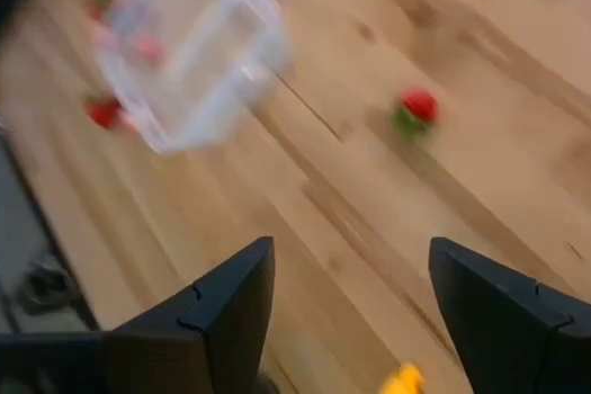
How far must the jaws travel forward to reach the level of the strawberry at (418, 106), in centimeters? 18.8 centimeters.
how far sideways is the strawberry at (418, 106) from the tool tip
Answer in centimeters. Right 5.8 centimeters.
